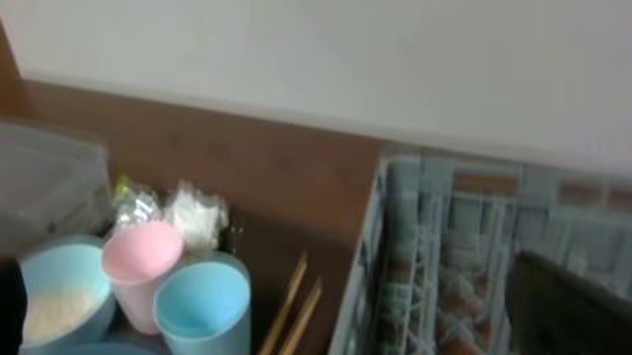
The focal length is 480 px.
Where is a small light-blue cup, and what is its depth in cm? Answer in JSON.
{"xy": [204, 295], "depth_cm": 41.1}
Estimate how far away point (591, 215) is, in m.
0.446
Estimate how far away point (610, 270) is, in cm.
43.6
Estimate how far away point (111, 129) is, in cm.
82.4
